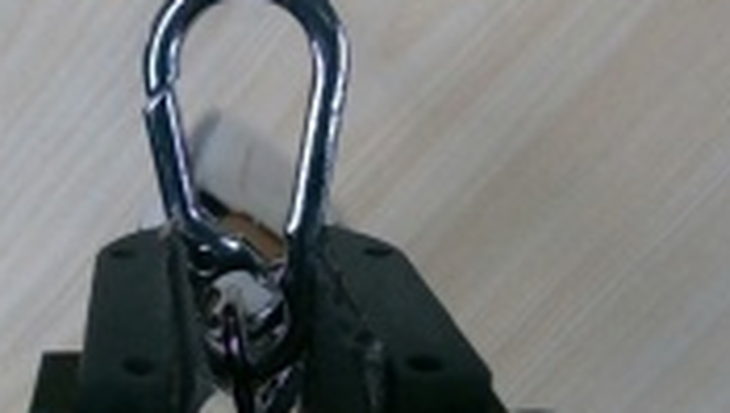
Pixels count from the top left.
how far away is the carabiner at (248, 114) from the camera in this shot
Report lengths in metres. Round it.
About 0.30 m.
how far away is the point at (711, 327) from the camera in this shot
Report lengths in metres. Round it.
About 0.31 m.
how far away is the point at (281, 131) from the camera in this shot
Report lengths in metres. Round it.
About 0.30 m.
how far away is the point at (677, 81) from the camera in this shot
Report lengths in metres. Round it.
About 0.31 m.
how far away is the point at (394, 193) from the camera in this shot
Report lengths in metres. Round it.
About 0.31 m.
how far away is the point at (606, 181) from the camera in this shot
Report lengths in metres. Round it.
About 0.31 m.
